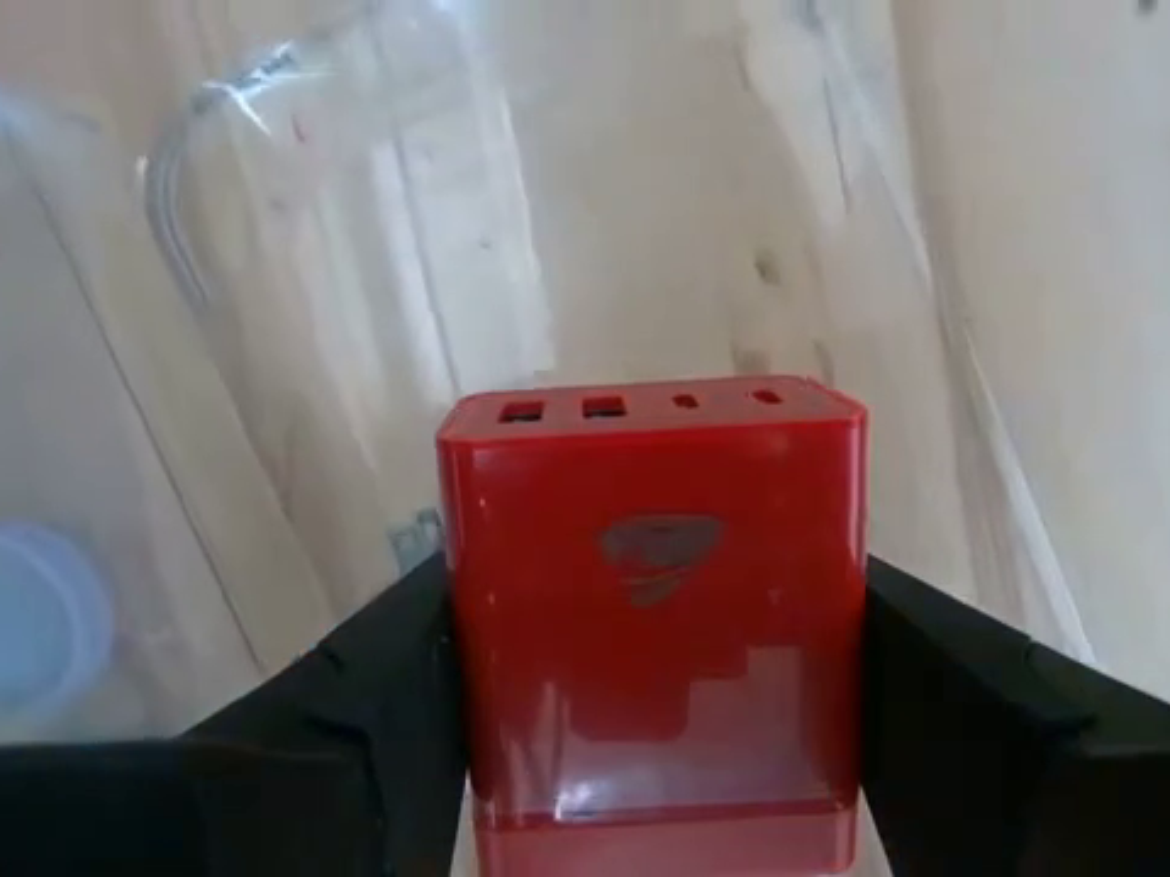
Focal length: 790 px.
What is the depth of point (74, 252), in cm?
16.9
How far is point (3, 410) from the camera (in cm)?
17.3
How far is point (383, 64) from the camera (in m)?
0.161
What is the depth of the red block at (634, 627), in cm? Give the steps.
Physical span ≈ 4.2 cm
Edge pixels: (459, 631), (859, 624)
Span in the image = sqrt((859 - 459)^2 + (631 - 624)^2) = 400 px
Depth = focal length * physical span / span in the image = 790 * 4.2 / 400 = 8.3 cm
